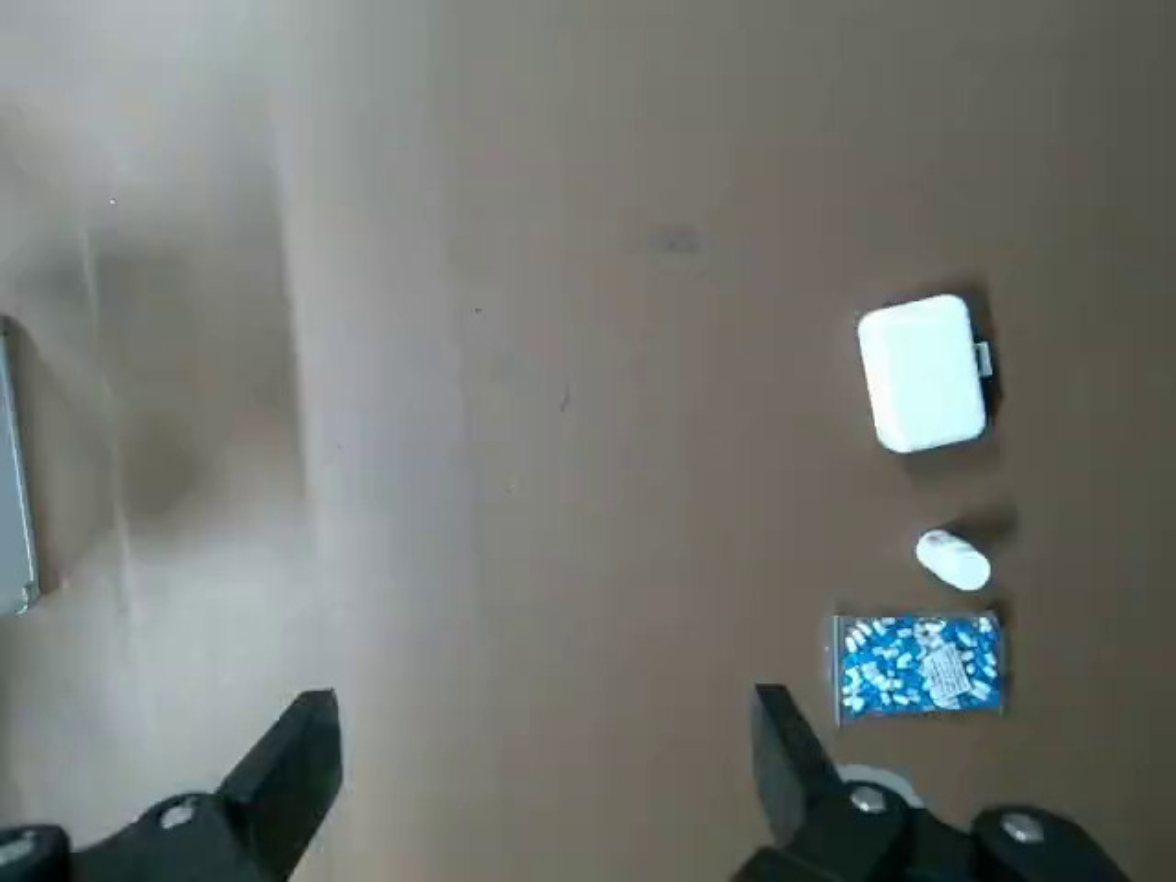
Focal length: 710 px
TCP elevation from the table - 414 millimeters.
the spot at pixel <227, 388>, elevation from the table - 0 millimeters.
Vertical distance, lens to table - 561 millimeters.
